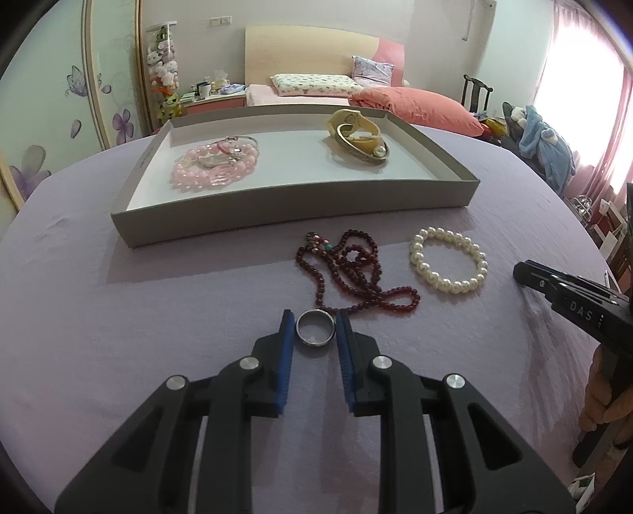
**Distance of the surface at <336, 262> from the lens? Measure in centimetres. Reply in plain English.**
The depth is 15.7 centimeters.

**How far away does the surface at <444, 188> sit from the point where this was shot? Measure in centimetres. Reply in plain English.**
That's 19.1 centimeters.

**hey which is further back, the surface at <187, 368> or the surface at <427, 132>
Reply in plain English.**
The surface at <427, 132> is farther.

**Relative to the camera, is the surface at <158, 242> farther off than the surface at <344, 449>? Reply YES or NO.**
YES

